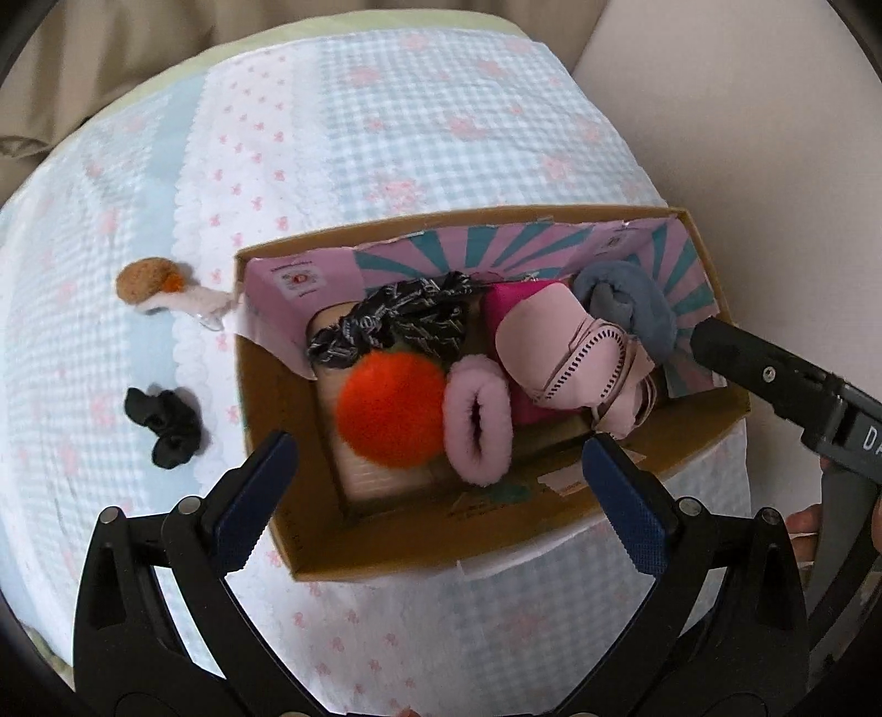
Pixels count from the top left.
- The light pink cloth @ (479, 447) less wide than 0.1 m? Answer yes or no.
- Yes.
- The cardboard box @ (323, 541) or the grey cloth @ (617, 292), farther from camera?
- The grey cloth.
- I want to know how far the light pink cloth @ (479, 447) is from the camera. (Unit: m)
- 0.196 m.
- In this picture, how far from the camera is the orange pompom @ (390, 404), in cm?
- 19.1 cm.
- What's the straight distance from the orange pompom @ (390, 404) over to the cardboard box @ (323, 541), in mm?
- 93 mm.
